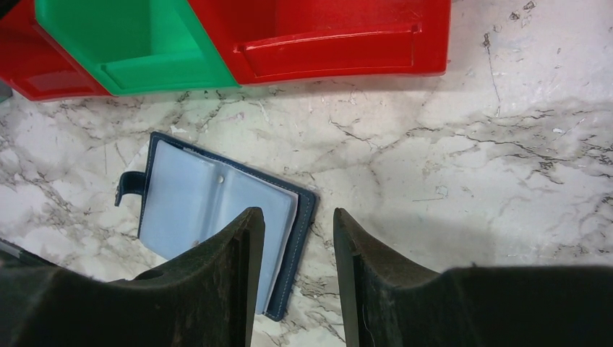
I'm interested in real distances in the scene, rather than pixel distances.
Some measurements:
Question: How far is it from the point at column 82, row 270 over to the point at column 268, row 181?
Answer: About 26.7 cm.

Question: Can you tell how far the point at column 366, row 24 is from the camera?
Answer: About 18.9 cm.

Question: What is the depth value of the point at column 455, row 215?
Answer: About 18.0 cm.

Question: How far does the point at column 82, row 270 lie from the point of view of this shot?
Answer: About 33.8 cm.

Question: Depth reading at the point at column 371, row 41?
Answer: About 14.6 cm.

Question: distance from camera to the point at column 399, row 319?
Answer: About 5.0 cm.

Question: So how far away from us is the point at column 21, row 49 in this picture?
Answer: About 27.8 cm.

